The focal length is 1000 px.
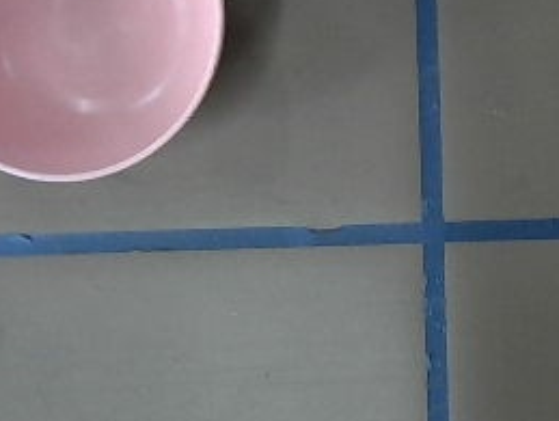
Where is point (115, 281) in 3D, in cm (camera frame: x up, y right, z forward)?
(-3.3, -7.5, 48.5)

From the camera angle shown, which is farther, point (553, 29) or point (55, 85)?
point (55, 85)

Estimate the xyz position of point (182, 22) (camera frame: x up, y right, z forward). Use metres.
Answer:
(0.085, -0.043, 0.454)

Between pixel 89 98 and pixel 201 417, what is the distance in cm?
15.7

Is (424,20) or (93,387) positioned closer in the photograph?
(424,20)

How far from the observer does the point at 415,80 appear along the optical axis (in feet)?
1.477

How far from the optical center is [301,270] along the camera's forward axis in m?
0.468

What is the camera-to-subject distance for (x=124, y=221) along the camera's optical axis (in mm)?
481

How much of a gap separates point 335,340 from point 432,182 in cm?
8.6

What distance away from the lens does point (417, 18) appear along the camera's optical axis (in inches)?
17.61

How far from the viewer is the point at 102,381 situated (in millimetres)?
490

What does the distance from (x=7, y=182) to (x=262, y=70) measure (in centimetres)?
13.1

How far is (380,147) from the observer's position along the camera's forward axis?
0.456m

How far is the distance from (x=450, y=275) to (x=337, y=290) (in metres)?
0.052

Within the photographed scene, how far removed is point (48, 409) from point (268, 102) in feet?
0.585

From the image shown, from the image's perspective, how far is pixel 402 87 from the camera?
452mm

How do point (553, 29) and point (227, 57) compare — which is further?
point (227, 57)

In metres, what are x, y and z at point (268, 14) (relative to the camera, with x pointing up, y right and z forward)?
(0.090, -0.005, 0.459)

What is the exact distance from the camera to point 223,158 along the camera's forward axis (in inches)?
18.50

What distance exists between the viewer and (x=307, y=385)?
47.3 cm

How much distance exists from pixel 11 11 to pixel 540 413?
302 millimetres
